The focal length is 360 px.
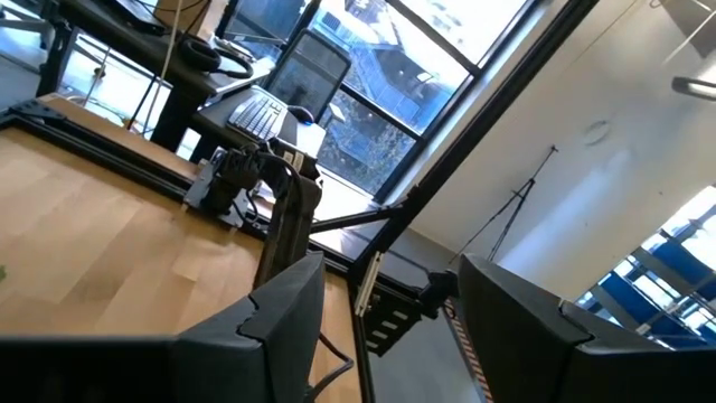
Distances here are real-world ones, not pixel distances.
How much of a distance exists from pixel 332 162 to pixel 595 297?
10.270ft

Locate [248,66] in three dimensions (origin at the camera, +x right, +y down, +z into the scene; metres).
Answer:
(-0.366, -0.449, 1.171)

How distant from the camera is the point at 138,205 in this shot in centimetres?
66.4

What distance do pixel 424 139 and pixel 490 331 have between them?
3684 mm

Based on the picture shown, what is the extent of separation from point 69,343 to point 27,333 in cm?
52.4

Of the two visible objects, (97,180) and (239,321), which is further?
(97,180)

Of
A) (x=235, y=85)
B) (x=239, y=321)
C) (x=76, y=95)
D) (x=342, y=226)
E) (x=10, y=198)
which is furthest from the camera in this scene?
(x=76, y=95)

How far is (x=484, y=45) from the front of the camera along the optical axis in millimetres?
3320

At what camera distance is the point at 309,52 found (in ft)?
9.095

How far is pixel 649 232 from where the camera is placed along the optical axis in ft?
10.786

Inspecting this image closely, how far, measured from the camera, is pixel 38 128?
2.099 feet

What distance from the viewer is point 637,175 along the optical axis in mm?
3202

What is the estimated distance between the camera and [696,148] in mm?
2966

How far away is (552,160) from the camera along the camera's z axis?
3.432 meters

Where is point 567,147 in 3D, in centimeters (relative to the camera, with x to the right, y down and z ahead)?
(192.7, -54.0, 336.3)

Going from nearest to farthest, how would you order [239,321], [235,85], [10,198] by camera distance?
[239,321], [10,198], [235,85]

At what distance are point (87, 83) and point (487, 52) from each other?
10.431 feet

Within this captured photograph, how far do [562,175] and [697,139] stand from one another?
101.2 centimetres

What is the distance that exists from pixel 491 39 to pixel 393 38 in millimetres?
910

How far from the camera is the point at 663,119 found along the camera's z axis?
3.018 meters

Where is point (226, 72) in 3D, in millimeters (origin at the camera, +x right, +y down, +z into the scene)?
(-392, -385, 1045)

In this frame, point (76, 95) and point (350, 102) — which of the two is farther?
point (350, 102)

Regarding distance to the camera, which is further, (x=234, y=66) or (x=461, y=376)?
(x=461, y=376)
